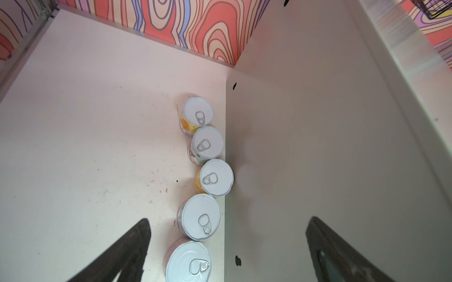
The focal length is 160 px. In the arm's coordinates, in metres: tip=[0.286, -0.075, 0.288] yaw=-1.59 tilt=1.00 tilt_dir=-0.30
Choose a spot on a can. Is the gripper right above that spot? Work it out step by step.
Can: pixel (198, 213)
Spot straight below the gripper: (170, 227)
Offset right in the picture ≈ 0.041 m
Offset up in the picture ≈ 0.021 m
Picture right, in the arm's axes = (cos(yaw), sin(yaw)) = (cos(-1.59), sin(-1.59)) = (-0.019, -1.000)
Picture up, in the arm's axes = (-sin(yaw), cos(yaw)) = (1.000, -0.019)
Move = offset right · picture right + offset up · picture up = 0.041 · (-0.019, -1.000) + 0.021 · (1.000, -0.019) = (0.020, -0.041) m
New position = tip + move = (0.286, -0.075) + (0.020, -0.041) = (0.306, -0.116) m
Length of the move = √(0.020² + (-0.041)²) = 0.046 m
Lined up (within 0.02 m)? 0.046 ≥ 0.02, so no
